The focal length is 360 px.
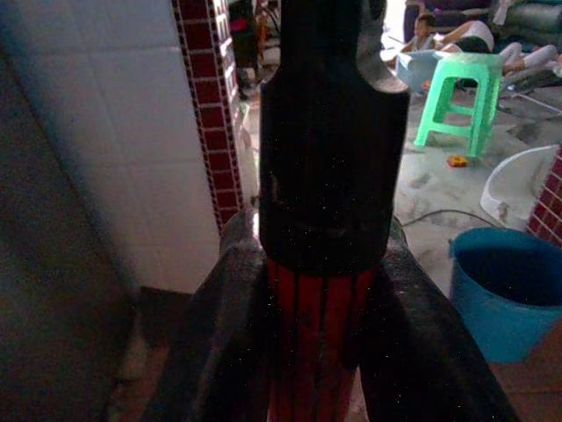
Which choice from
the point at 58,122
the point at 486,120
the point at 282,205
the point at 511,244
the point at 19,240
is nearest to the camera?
the point at 282,205

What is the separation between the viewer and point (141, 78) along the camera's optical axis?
0.66m

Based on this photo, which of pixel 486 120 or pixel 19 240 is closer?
pixel 19 240

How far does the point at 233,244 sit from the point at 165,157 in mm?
736

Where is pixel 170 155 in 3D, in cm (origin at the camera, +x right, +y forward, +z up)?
(-24.0, 75.3, 12.1)

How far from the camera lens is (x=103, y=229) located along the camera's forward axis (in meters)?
0.88

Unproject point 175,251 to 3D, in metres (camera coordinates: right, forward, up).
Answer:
(-0.281, 0.922, -0.098)

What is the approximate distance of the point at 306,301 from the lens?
0.06 metres

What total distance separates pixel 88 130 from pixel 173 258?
37.5 centimetres

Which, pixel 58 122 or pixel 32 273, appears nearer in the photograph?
pixel 32 273

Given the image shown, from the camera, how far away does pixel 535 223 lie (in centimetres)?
105.5

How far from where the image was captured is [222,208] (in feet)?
2.70

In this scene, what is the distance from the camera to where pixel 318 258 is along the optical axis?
5.8cm

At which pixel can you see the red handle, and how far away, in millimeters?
(320, 333), 67 millimeters

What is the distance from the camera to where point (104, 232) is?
0.88 metres

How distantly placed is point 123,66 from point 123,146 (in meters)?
0.17

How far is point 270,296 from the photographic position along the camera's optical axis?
0.07 metres

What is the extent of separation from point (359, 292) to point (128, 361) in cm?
97.7
